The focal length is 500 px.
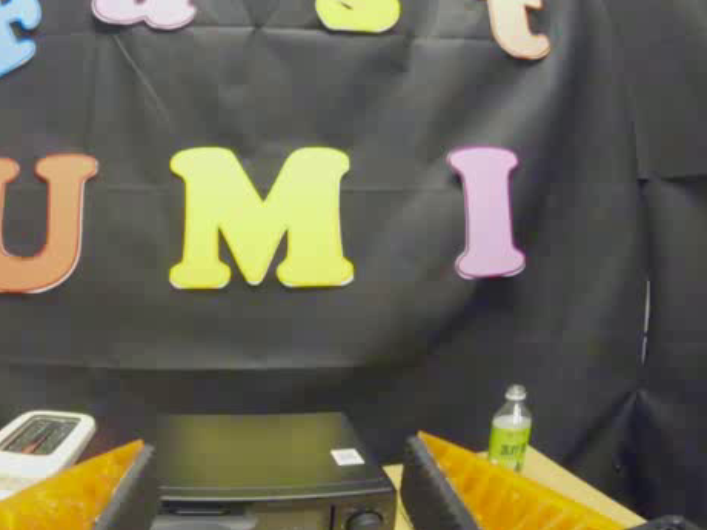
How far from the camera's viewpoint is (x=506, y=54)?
1.053 metres

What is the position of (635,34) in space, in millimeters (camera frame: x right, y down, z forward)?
(754, -664, 1015)

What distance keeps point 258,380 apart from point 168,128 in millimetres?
578

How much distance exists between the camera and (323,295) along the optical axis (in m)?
0.939

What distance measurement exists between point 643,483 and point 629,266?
0.595 metres

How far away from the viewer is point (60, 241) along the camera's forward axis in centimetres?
82.7

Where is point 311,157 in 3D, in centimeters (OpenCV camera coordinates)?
(-7.9, -24.1, 96.2)

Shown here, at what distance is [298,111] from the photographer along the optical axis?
96.0cm

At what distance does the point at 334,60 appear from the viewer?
975 mm

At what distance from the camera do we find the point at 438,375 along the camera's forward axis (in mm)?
973

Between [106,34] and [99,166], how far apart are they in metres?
0.343

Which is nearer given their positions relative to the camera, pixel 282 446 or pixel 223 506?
pixel 223 506

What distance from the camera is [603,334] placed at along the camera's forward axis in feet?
3.359

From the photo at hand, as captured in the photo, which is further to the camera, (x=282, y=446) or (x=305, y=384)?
(x=305, y=384)

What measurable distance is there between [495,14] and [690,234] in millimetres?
733

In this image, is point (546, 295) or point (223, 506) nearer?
point (223, 506)

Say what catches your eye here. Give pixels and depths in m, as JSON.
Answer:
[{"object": "black toaster oven", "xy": [269, 504], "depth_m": 0.403}, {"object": "small green bottle", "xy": [507, 430], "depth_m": 0.667}, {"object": "white toaster", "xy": [34, 447], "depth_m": 0.488}]

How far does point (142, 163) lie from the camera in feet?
2.880
